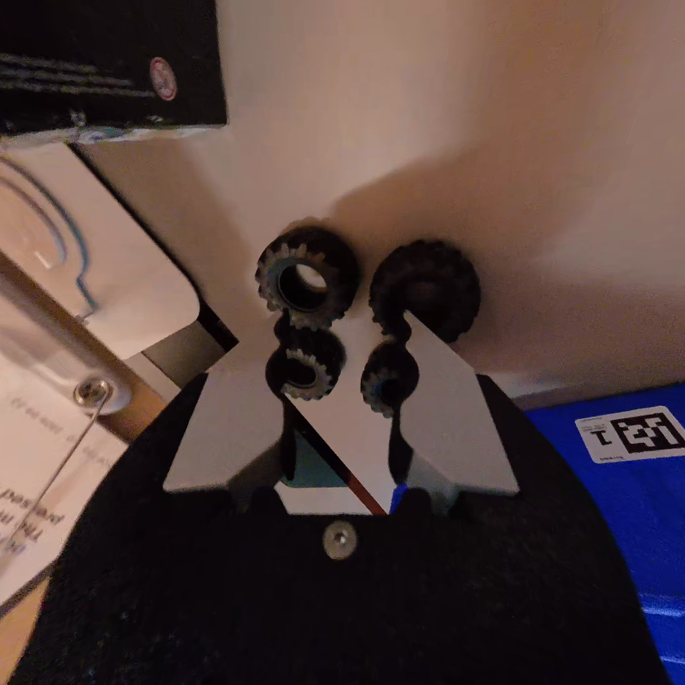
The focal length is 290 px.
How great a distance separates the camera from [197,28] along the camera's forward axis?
0.348ft

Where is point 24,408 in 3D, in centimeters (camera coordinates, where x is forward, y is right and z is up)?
(10.6, -11.8, -2.4)

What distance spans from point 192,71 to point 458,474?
0.164 m

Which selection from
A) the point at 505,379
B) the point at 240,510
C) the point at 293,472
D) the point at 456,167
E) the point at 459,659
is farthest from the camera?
the point at 293,472

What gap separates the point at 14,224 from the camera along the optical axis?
0.196 m

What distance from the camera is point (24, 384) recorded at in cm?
10.6

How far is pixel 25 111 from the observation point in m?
0.071

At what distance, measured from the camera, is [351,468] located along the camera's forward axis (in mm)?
309

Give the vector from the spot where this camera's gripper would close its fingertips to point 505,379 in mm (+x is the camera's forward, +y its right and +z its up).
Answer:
(34, 106, -39)

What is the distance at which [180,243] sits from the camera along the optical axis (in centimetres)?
18.5

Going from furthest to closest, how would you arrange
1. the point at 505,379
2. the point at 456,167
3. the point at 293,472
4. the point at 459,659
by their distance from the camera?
the point at 293,472, the point at 505,379, the point at 456,167, the point at 459,659

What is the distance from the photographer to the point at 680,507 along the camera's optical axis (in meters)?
0.119

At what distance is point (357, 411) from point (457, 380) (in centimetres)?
16.3

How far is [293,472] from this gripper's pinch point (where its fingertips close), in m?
0.221

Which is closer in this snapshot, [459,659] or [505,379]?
[459,659]

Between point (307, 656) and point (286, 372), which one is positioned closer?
point (307, 656)

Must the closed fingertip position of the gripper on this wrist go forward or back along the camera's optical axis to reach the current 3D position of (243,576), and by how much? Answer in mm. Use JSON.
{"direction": "back", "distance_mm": 107}

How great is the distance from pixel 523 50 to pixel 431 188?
0.049 meters

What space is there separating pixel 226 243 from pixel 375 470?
25.2cm

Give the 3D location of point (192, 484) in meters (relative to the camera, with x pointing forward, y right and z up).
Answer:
(0.062, -0.032, -0.031)

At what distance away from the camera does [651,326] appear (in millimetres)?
145

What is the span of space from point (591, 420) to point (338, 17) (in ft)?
0.753

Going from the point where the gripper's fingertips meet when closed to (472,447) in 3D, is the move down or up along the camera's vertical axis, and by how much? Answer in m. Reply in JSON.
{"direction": "down", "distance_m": 0.040}

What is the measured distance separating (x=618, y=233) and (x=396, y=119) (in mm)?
107

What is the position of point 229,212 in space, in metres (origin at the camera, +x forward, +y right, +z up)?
(0.163, -0.064, 0.074)

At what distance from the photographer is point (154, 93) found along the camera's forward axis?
99mm

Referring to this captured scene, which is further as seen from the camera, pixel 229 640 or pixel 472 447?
pixel 472 447
